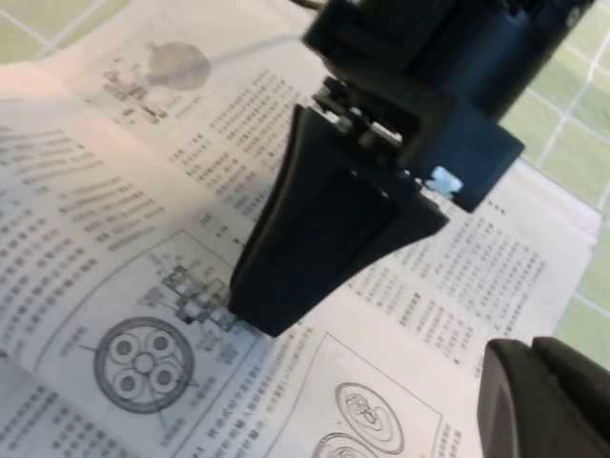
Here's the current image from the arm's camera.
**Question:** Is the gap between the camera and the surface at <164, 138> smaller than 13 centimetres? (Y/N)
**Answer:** N

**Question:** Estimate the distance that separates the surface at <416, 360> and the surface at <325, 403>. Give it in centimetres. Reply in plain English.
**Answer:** Between the surface at <416, 360> and the surface at <325, 403>, the distance is 5.4 centimetres.

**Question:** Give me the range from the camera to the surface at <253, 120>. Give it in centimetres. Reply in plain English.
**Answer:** Relative to the camera, the surface at <253, 120> sits at a depth of 30.9 centimetres.

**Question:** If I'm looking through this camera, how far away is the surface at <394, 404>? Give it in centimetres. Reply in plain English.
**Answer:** The surface at <394, 404> sits 26.1 centimetres from the camera.

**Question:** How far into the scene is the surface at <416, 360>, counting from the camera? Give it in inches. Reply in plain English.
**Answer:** From where the picture was taken, the surface at <416, 360> is about 10.9 inches away.

